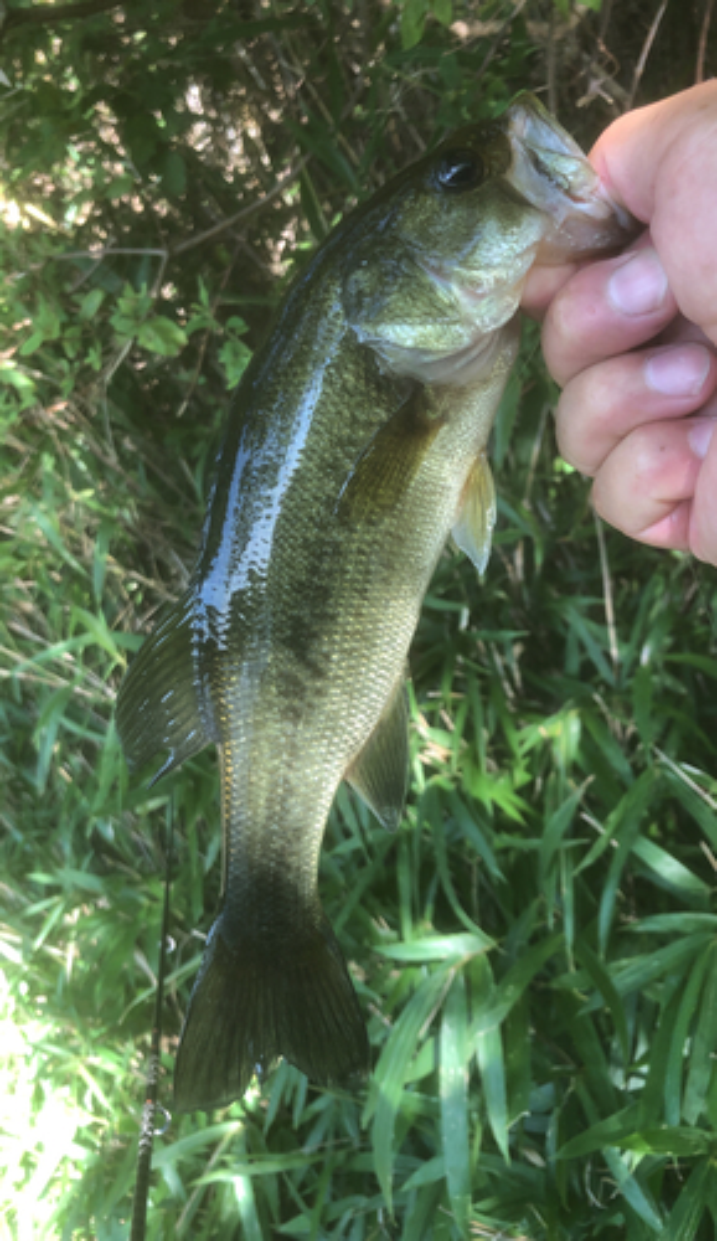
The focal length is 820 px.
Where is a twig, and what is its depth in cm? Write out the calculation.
Pixel: (609, 594)
Edges: (594, 512), (616, 671)
Span in the image = √((616 - 594)² + (671 - 512)²) = 161 px
Real span ≈ 7.0 cm
Distance = focal length × real span / span in the image = 820 × 7.0 / 161 = 35.7 cm
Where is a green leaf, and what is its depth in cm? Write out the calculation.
Pixel: (455, 1100)
Edges: (455, 976), (462, 1232)
Span in the image = √((462 - 455)² + (1232 - 976)²) = 256 px
Real span ≈ 10.0 cm
Distance = focal length × real span / span in the image = 820 × 10.0 / 256 = 32.0 cm
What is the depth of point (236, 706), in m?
0.237
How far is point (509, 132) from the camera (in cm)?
20.9
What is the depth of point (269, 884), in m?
0.244
